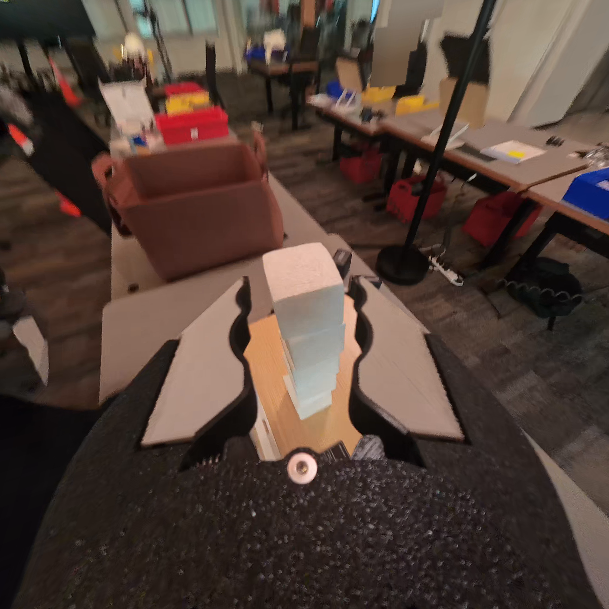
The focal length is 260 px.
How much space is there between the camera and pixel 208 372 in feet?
0.25

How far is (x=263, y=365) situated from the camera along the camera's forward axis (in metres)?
0.40

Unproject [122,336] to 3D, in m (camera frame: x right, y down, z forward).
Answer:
(-0.466, 0.083, 0.655)

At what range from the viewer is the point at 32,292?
189.1 cm

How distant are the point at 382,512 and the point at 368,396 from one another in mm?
28

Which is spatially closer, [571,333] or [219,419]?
[219,419]

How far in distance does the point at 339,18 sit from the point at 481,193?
491.3cm

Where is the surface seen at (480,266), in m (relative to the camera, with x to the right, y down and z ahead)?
(1.294, -0.282, 1.883)

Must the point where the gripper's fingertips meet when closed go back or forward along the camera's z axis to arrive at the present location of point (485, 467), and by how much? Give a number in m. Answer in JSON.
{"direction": "back", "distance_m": 0.097}

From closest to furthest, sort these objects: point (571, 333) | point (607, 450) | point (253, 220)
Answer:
1. point (253, 220)
2. point (607, 450)
3. point (571, 333)

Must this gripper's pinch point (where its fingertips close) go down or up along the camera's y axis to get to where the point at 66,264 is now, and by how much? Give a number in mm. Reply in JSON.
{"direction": "up", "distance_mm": 315}

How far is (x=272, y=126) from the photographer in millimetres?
4197

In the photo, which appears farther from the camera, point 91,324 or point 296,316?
point 91,324

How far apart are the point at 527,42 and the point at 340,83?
268.9 centimetres

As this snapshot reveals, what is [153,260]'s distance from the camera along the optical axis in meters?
0.74

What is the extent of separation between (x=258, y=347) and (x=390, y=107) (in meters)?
2.88

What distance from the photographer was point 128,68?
1.88 meters

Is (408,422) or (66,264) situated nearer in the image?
(408,422)

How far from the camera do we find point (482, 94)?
135.5 centimetres

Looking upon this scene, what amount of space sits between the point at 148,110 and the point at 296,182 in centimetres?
151.0

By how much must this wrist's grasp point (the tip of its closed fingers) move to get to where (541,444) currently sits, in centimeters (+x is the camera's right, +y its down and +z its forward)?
(108.7, 65.5, 101.6)

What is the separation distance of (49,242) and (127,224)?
8.181 feet

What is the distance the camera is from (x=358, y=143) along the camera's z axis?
2847 millimetres

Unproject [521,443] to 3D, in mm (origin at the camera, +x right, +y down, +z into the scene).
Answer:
(51, 33, 60)

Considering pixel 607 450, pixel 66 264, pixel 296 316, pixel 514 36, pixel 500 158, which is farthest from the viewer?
pixel 514 36

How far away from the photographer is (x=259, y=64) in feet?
11.83

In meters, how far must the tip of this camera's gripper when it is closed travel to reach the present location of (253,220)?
0.68
